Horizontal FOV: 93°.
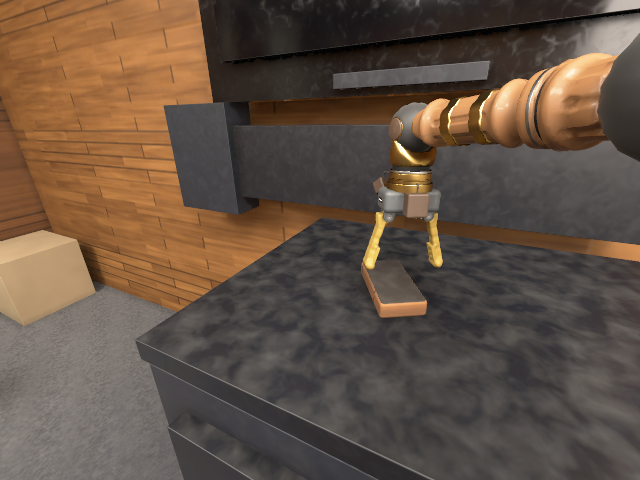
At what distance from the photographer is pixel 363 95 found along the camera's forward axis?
877 millimetres

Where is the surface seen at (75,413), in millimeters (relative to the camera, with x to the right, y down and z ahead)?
(-1133, 804, 1411)

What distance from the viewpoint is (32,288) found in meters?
2.02

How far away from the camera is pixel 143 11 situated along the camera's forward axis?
4.412ft

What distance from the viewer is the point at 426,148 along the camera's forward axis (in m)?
0.44

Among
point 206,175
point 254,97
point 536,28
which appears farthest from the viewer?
point 206,175

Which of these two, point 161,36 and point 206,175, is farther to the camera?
point 161,36

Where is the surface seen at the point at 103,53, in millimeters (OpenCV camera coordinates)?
(-1103, -950, 1551)

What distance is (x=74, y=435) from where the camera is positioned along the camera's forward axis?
1.31 metres

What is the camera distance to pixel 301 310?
1.749 feet

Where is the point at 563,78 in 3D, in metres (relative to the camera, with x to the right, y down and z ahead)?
(0.187, -0.124, 0.233)

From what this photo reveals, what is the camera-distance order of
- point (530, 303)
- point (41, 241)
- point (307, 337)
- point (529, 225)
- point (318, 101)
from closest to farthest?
1. point (307, 337)
2. point (530, 303)
3. point (529, 225)
4. point (318, 101)
5. point (41, 241)

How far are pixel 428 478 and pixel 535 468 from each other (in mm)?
104

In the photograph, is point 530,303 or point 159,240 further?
point 159,240

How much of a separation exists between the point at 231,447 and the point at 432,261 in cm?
41.5

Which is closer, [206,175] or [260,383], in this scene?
[260,383]

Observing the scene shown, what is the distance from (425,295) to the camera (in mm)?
567

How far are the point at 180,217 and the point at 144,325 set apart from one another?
81.5 cm

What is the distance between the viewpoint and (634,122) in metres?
0.17

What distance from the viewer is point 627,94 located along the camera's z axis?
0.17 metres

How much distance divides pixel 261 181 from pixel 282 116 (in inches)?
11.17

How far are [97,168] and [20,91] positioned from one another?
79.7 cm

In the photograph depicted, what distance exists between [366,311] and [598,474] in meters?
0.32
